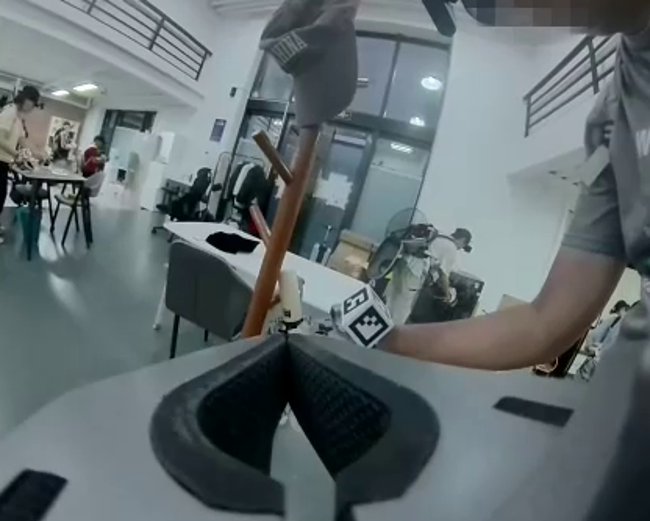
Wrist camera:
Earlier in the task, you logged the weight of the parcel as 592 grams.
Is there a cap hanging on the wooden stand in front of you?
Yes, a cap hangs there.

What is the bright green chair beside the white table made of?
The chair is grey, not bright green.

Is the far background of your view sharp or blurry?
Blurry

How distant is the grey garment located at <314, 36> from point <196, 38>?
around 17.0ft

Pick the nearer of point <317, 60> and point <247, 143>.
point <317, 60>

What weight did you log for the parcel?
You logged the parcel's weight as 592 grams.

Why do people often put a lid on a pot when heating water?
A lid traps heat, so the water boils sooner and uses less energy.

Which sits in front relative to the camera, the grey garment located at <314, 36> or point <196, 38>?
the grey garment located at <314, 36>

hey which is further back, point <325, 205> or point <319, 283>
point <325, 205>

